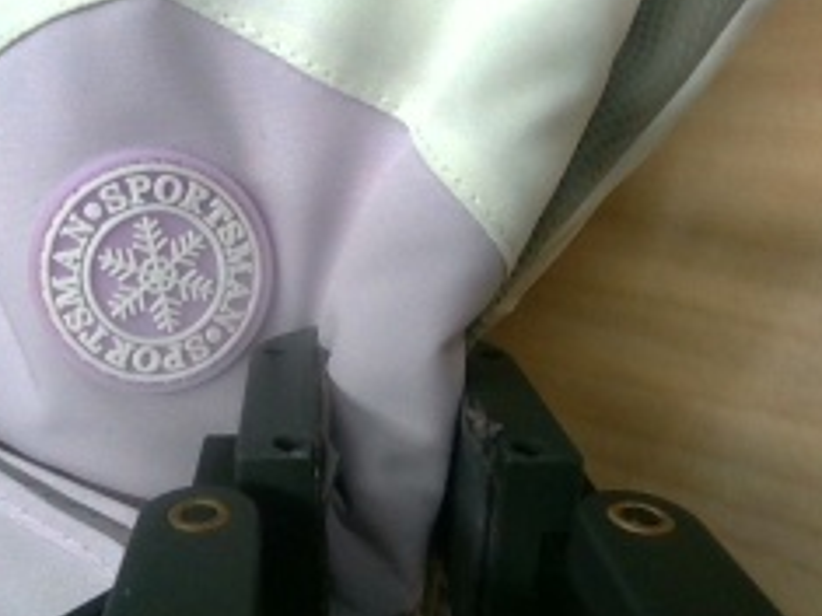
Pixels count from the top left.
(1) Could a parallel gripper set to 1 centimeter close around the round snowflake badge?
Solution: no
